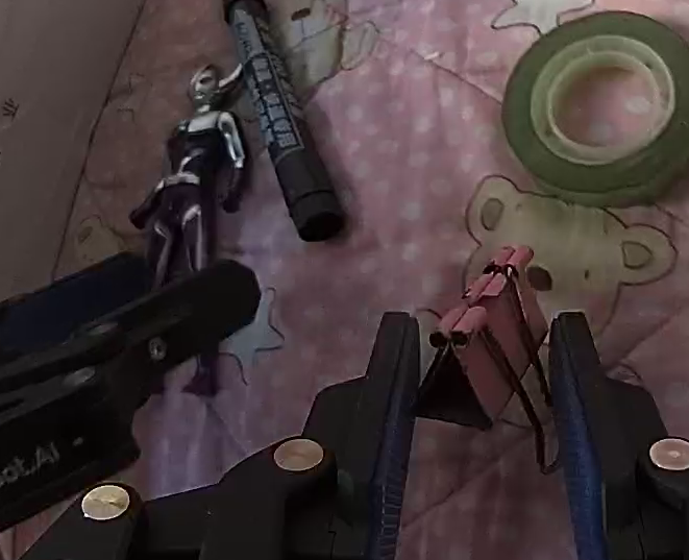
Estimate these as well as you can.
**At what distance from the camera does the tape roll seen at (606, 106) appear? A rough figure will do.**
About 14 centimeters.

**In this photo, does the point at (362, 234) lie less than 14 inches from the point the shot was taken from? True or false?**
True.

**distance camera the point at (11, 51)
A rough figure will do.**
It's about 23 centimeters away.

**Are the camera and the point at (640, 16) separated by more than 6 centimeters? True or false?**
True.

